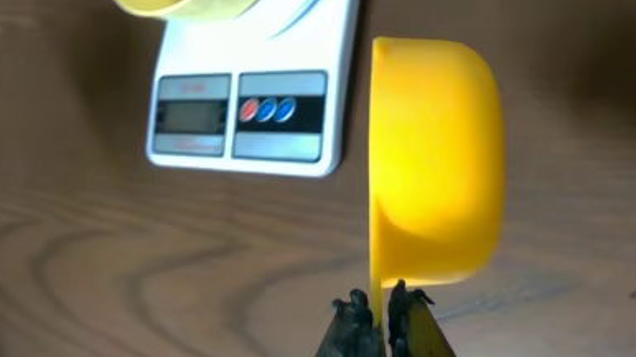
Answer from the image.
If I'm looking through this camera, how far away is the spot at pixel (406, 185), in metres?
0.096 metres
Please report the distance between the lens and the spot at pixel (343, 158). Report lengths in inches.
12.7 inches
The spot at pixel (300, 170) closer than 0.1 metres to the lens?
No
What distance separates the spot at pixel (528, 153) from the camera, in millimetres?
265 millimetres
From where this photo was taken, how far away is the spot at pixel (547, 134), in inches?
10.3 inches
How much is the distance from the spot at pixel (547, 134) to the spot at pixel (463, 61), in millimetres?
180 millimetres
